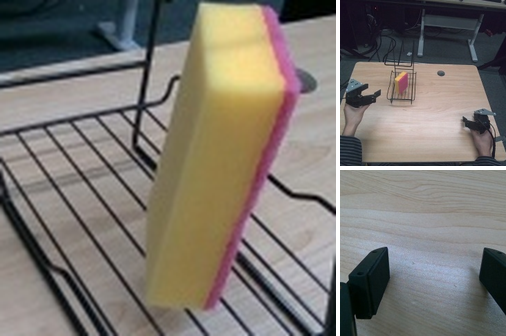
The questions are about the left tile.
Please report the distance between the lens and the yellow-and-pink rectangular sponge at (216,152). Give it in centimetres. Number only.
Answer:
21
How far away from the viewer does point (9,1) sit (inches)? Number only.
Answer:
79
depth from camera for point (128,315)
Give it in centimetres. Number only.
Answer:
29
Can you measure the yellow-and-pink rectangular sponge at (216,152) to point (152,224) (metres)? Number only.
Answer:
0.07
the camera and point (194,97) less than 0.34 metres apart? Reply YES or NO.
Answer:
YES
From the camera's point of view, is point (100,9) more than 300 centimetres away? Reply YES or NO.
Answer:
NO
